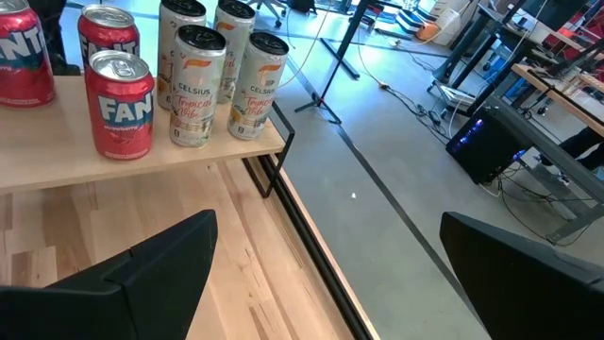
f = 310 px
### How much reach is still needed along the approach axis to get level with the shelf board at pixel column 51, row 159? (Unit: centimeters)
23.7

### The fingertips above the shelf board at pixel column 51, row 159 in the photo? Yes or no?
no

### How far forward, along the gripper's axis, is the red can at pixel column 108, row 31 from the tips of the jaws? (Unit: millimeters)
298

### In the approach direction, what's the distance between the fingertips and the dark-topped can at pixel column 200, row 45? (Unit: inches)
10.6

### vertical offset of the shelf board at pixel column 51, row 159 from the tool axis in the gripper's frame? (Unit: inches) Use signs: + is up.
-2.2

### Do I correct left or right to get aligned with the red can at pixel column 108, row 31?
left

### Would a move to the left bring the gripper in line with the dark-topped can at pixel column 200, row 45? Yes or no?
yes

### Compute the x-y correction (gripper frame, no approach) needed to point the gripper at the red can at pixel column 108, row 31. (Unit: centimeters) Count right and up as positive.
[-24.8, 8.4]

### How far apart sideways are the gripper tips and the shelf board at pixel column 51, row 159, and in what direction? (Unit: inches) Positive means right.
-12.1

